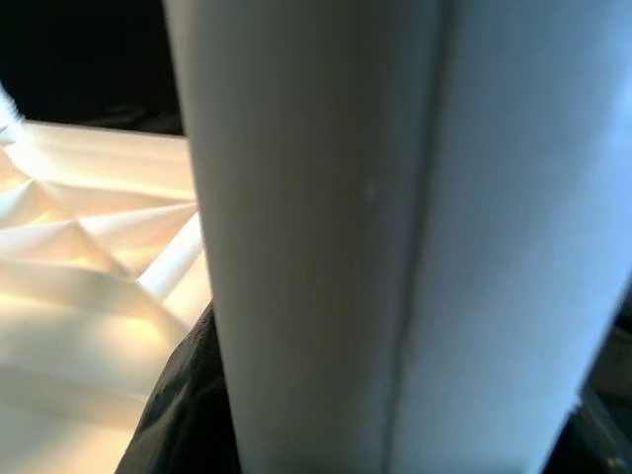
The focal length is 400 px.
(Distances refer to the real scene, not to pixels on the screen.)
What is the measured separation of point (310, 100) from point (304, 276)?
2.2 centimetres

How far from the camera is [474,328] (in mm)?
52

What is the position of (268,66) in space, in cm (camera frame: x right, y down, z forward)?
(-0.6, -1.9, 4.6)

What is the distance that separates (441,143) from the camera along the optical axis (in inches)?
1.75

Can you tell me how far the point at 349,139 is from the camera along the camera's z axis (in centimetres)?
4.5

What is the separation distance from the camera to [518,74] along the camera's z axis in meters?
0.042

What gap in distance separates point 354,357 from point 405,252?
0.017m

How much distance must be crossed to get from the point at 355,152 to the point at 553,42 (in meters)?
0.023

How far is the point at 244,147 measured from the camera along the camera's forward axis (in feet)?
0.166

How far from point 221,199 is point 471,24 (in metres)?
0.037

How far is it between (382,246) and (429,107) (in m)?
0.017

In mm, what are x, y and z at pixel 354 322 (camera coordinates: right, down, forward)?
(5, 12, 53)

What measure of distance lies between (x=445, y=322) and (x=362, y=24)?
0.122 feet

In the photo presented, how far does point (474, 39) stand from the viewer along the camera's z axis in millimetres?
41

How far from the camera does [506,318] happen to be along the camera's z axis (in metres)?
0.052

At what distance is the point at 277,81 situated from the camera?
46 mm

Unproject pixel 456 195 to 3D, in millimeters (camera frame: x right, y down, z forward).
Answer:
(16, -4, 46)

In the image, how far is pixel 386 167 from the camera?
0.046 metres
